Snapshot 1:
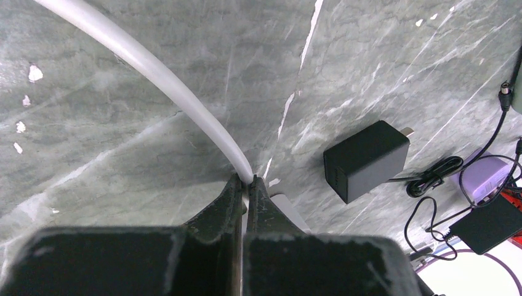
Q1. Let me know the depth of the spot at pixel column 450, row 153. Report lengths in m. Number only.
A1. 0.278

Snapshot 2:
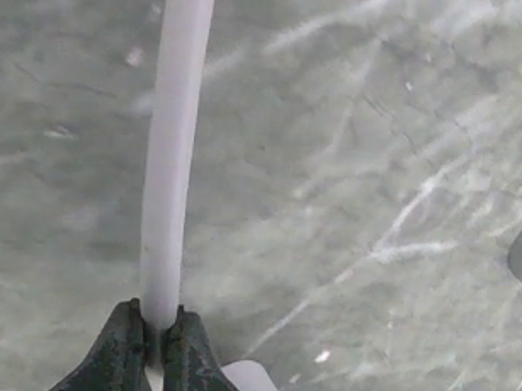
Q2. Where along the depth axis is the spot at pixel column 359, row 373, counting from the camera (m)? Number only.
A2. 0.224

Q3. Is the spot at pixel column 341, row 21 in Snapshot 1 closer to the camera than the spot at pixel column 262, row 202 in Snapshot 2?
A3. Yes

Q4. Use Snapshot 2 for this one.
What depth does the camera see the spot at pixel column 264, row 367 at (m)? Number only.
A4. 0.203

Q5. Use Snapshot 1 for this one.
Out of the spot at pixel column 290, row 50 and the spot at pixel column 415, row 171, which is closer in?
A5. spot at pixel column 290, row 50

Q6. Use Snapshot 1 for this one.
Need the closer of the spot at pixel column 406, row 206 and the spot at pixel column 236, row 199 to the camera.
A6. spot at pixel column 236, row 199

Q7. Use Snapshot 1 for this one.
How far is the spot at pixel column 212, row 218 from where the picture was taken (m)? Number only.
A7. 0.086

